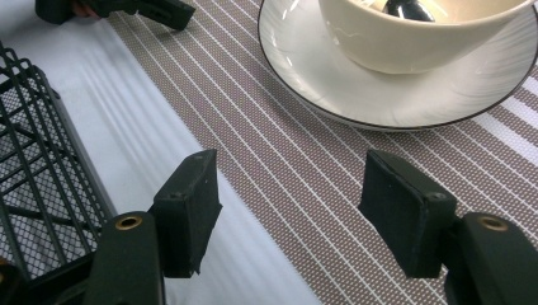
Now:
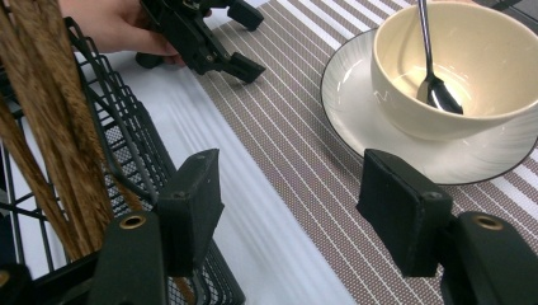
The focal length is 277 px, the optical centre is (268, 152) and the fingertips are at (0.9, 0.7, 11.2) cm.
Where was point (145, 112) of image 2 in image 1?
[43, 80]
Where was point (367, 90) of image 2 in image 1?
[320, 24]
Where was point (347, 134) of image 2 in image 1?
[296, 78]
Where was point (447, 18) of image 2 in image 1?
out of view
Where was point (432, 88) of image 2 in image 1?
[396, 1]
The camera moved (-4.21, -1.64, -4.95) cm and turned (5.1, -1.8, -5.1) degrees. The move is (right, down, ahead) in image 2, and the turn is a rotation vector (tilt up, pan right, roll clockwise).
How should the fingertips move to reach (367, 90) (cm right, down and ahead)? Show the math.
Match in image 1: (320, 24)
Lens distortion: small
Without the rotation = (320, 24) rotated by (-5.1, 1.8, 5.1) degrees = (337, 57)
Disparity in y = 57 - 90 = -33 px
Pixels from centre = 57 - 152 = -95 px
Depth = (focal length · move down - pixels from centre · move ahead) / disparity = (277 · (-1.64) - (-95) · (-4.95)) / (-33) = (-454.28 - 470.25) / (-33) = -924.53 / (-33) = 28.0 cm
Right of the camera = (x - centre x) · depth / focal length = (367 - 268) · 28.0 / 277 = 10.0 cm
Down from the camera = (y - centre y) · depth / focal length = (90 - 152) · 28.0 / 277 = -6.3 cm
From the fingertips = (right, down, depth) - fingertips = (10.0, -6.3, 28.0) - (0.9, 0.7, 11.2) = (9.1, -7.0, 16.8) cm
Between the fingers? no
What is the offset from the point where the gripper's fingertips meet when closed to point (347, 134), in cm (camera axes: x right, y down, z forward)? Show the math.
Match in image 1: (296, 78)
Lens distortion: small
Without the rotation = (296, 78) rotated by (-5.1, 1.8, 5.1) degrees = (309, 107)
Disparity in x = 309 - 347 = -38 px
Pixels from centre = 309 - 268 = 41 px
Depth = (focal length · move right - pixels from centre · move ahead) / disparity = (277 · (-4.21) - 41 · (-4.95)) / (-38) = (-1166.17 - (-202.95)) / (-38) = -963.22 / (-38) = 25.3 cm
Right of the camera = (x - centre x) · depth / focal length = (347 - 268) · 25.3 / 277 = 7.2 cm
Down from the camera = (y - centre y) · depth / focal length = (134 - 152) · 25.3 / 277 = -1.6 cm
From the fingertips = (right, down, depth) - fingertips = (7.2, -1.6, 25.3) - (0.9, 0.7, 11.2) = (6.3, -2.3, 14.1) cm
Between the fingers? no
